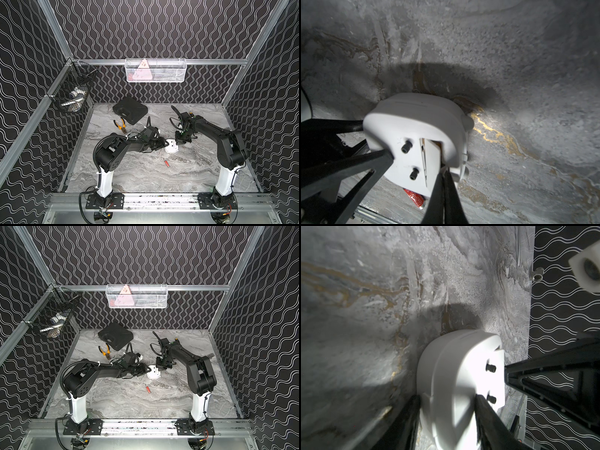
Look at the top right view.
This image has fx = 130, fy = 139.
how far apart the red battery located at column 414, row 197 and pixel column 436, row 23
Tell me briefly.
Somewhere around 21.7 cm.

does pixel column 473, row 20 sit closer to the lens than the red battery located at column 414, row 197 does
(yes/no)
Yes.

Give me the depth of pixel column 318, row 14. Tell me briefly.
Somewhere near 11.2 cm.

